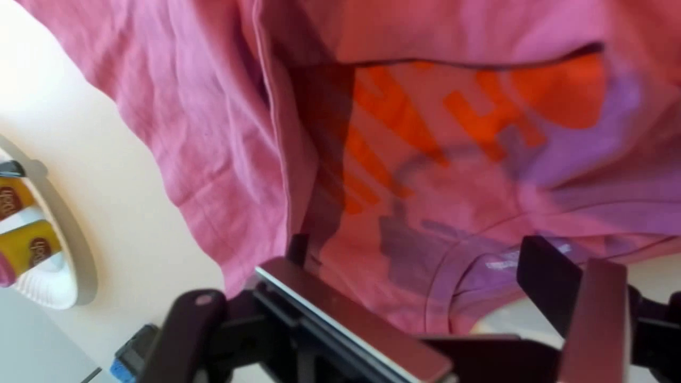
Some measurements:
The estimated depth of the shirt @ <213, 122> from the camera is 21.2 centimeters.
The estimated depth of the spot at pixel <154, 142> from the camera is 24.5 centimeters.
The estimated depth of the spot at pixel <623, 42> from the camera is 12.5 centimeters.
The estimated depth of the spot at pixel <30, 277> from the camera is 46.0 centimeters.
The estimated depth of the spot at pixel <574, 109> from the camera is 14.3 centimeters.
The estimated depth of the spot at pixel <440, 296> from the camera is 20.7 centimeters.
